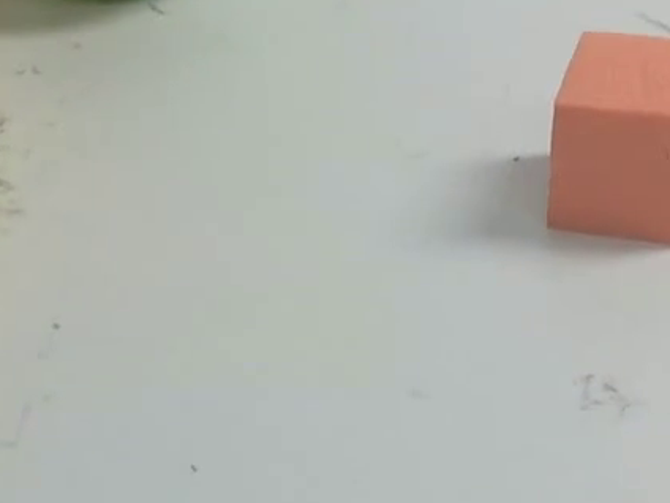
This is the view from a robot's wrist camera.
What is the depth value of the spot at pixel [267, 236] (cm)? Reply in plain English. Relative to the camera, the spot at pixel [267, 236] sits at a depth of 36.1 centimetres.
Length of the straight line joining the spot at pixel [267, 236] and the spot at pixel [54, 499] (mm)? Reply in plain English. A string stretched from the spot at pixel [267, 236] to the spot at pixel [54, 499] would measure 97 millimetres.
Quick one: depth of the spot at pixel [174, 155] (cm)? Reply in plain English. The z-distance from the camera to the spot at pixel [174, 155] is 39.5 centimetres.
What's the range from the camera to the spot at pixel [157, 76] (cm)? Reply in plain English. In this image, the depth of the spot at pixel [157, 76] is roughly 43.0 centimetres.
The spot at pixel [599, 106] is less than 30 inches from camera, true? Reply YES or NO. YES
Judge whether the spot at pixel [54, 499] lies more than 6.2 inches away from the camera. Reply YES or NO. YES
